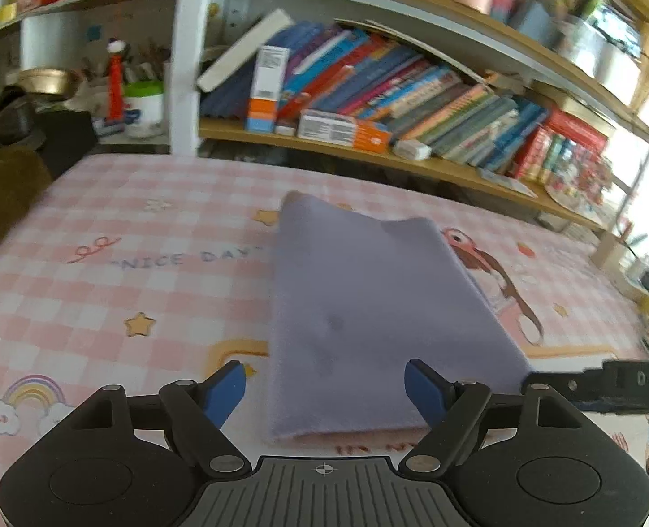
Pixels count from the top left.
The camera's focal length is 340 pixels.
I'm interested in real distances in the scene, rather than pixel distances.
Going straight from pixel x=307, y=343 to pixel x=127, y=90 covers 561 millimetres.
Along the camera's viewing axis, pixel x=360, y=228 is 303 millimetres out.
A straight line from pixel x=188, y=109 to pixel x=524, y=257 would be 561 millimetres long.
Looking at pixel x=188, y=109 and pixel x=307, y=343, the one further back is pixel x=188, y=109.
The distance from the camera to pixel x=297, y=287 comes out to 241 millimetres.
Relative to the camera, pixel x=524, y=257 sits at a depth of 455 millimetres.
